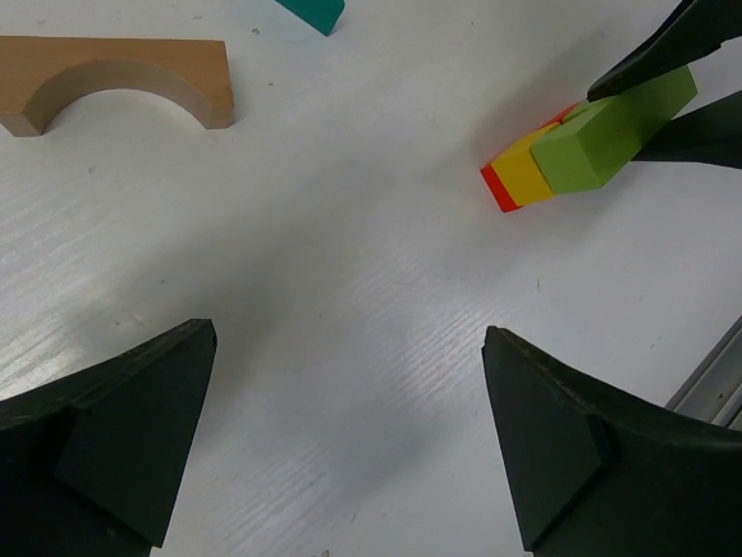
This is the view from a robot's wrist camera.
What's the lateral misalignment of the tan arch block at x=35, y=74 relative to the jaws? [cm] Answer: From here, 10.0 centimeters left.
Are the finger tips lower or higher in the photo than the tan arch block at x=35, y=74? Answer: The finger tips are lower in the photo.
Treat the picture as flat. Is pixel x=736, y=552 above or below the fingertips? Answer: In the picture, pixel x=736, y=552 is below the fingertips.
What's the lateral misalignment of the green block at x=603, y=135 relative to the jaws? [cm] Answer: From here, 9.8 centimeters right.
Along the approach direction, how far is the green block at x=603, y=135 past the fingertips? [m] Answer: Around 0.086 meters forward.
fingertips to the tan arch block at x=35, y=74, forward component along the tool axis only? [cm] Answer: Estimated 6.8 centimeters.
